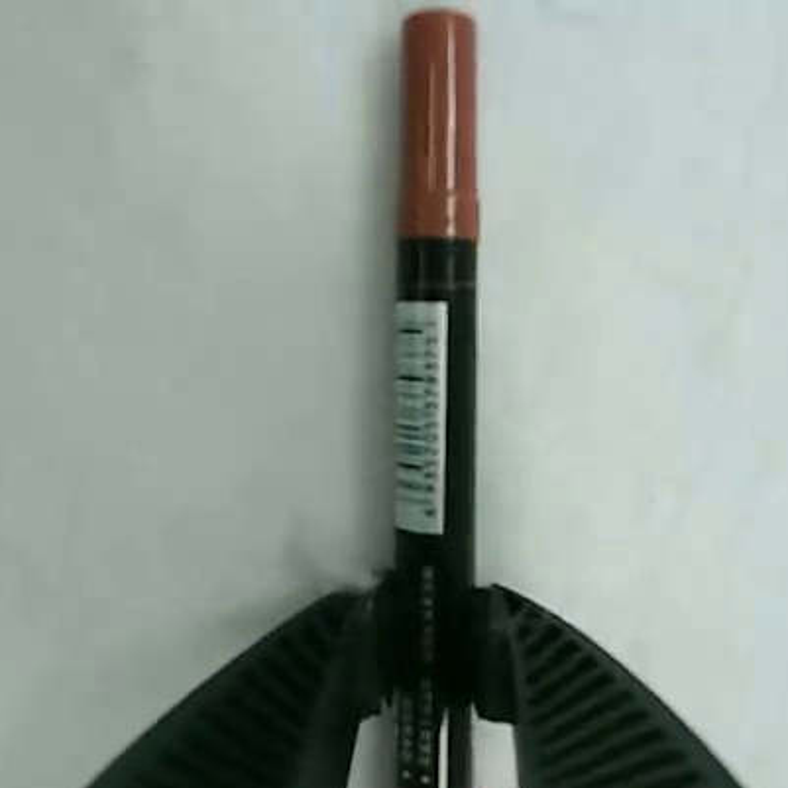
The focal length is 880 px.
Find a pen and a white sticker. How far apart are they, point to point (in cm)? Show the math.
Pen: at (441, 256), depth ≈ 12.5 cm
White sticker: at (423, 413), depth ≈ 12.7 cm
Offset across the image ≈ 2.2 cm
Depth offset = 12.7 - 12.5 = 0.2 cm
Straight-line distance = √(offset across the image² + depth offset²) = √(2.2² + 0.2²) = 2.2 cm
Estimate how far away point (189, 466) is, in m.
0.128
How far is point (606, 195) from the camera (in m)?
0.130
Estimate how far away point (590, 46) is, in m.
0.125
